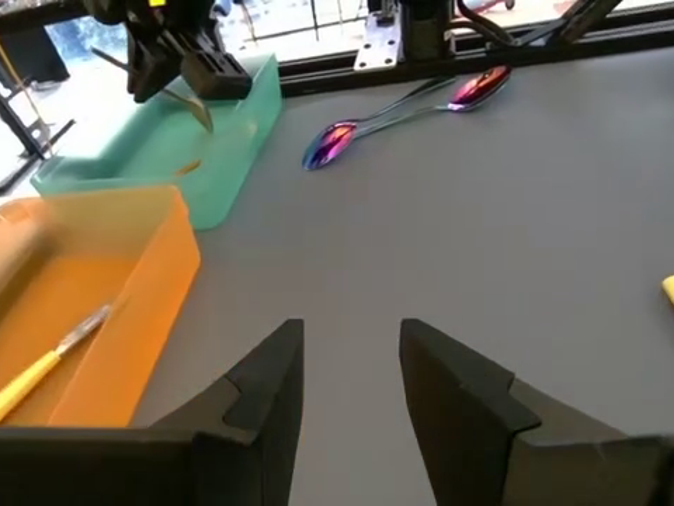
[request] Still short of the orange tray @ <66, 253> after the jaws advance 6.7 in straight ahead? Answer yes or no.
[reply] Yes.
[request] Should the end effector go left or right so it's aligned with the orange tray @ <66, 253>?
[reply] Left.
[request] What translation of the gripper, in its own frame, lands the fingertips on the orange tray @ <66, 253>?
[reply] Left 9.4 in, down 3.4 in and forward 11.9 in.
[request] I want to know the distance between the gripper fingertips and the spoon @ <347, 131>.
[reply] 14.5 in.
